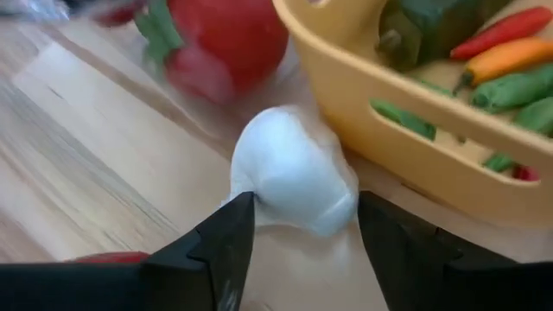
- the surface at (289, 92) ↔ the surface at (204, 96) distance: 5.1 centimeters.
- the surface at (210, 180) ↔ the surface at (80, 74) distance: 13.6 centimeters.
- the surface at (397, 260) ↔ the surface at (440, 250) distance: 1.6 centimeters.
